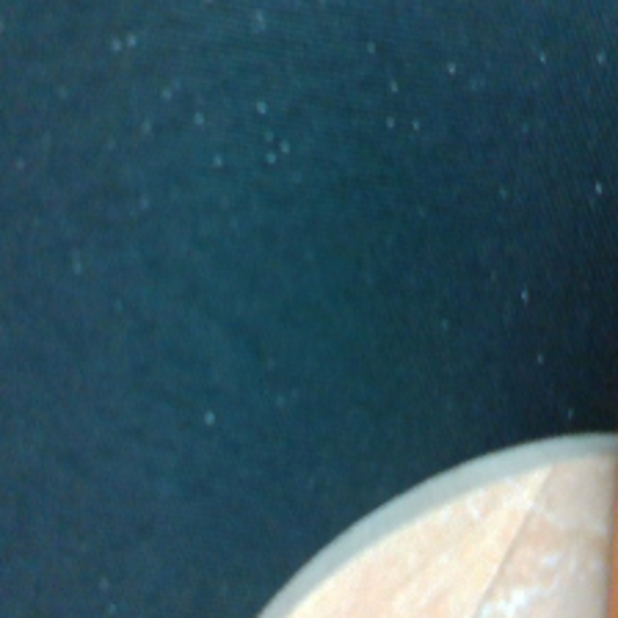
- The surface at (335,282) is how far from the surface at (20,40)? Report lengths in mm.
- 39 millimeters
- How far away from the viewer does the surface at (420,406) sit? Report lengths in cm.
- 7.7 centimeters
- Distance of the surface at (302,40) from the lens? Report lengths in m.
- 0.076 meters
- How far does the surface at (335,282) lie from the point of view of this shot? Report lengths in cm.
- 7.7 centimeters
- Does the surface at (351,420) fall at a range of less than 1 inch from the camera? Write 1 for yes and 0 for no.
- 0
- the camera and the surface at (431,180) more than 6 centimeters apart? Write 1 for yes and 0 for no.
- 1
